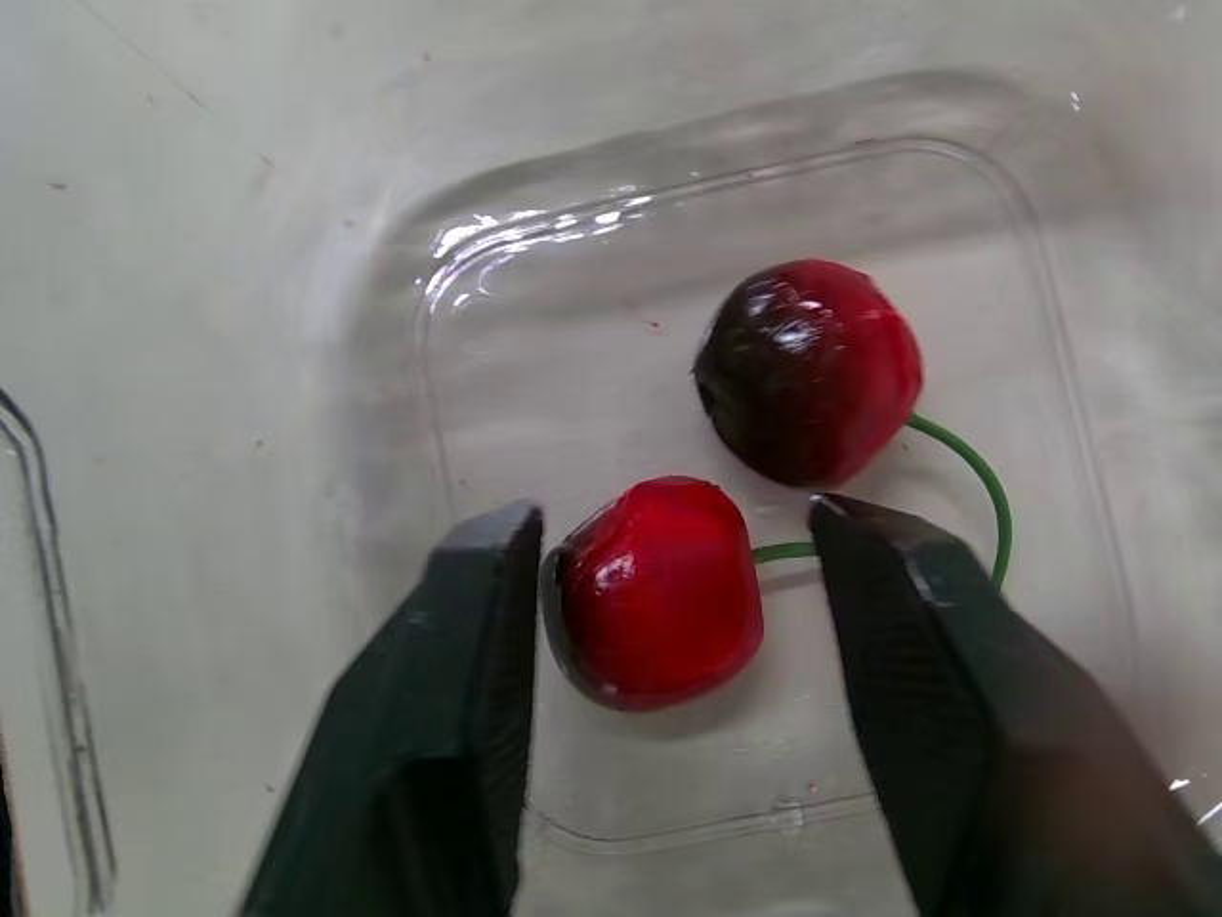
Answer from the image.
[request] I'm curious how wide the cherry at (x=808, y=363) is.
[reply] Approximately 0.031 m.
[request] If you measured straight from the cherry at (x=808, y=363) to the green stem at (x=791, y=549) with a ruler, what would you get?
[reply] It's about 0.031 m.
